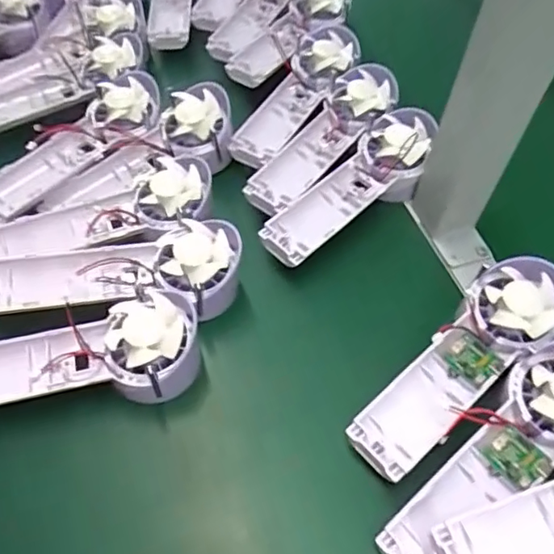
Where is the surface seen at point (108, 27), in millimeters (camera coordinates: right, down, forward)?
(-163, -241, 527)

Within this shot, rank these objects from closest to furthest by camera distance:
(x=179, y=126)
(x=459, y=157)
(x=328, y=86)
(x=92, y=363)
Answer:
(x=92, y=363)
(x=459, y=157)
(x=179, y=126)
(x=328, y=86)

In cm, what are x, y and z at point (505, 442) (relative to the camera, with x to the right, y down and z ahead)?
(13.5, 9.8, 32.2)

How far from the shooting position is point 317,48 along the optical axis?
517 mm

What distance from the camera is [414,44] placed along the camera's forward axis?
3.762 ft

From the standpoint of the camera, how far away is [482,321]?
1.213ft

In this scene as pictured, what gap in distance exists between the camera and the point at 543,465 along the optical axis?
0.318m

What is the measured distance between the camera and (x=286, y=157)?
0.457m

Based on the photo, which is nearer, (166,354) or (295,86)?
(166,354)

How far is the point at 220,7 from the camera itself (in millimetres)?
597

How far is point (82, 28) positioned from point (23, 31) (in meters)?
0.058

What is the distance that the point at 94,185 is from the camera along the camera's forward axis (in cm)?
45.0

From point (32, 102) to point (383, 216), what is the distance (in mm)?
333

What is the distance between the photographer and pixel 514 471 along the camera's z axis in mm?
313

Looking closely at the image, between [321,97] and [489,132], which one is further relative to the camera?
[321,97]

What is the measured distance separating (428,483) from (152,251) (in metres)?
0.233

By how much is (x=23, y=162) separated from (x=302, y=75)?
262 millimetres

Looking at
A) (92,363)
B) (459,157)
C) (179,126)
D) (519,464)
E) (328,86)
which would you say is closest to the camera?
(519,464)

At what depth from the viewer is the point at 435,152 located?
0.417m

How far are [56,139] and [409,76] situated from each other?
3.095ft

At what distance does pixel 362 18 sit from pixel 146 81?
734mm

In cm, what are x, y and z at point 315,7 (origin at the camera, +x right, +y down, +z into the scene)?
(4.0, -28.2, 57.1)

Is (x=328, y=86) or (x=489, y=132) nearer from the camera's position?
(x=489, y=132)
